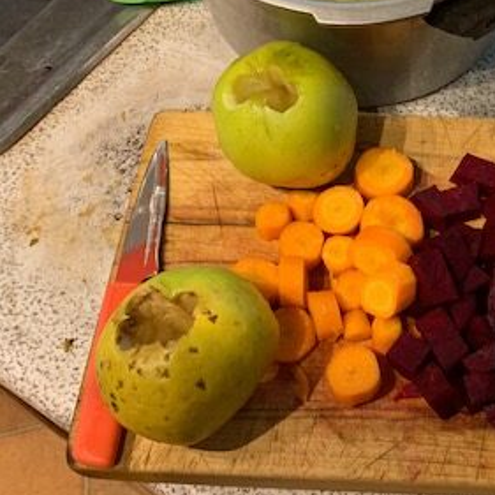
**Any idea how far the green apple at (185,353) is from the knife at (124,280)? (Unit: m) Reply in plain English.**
The distance from the green apple at (185,353) to the knife at (124,280) is 0.103 metres.

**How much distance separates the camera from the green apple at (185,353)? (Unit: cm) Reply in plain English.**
The z-distance from the camera to the green apple at (185,353) is 56.9 centimetres.

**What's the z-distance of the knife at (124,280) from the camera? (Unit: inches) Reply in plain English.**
In this image, the depth of the knife at (124,280) is roughly 25.8 inches.

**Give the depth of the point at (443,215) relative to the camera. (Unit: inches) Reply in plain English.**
The estimated depth of the point at (443,215) from the camera is 26.5 inches.

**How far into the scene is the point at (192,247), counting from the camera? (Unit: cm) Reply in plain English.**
The point at (192,247) has a depth from the camera of 67.9 centimetres.

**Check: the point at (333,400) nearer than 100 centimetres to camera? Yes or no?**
Yes.

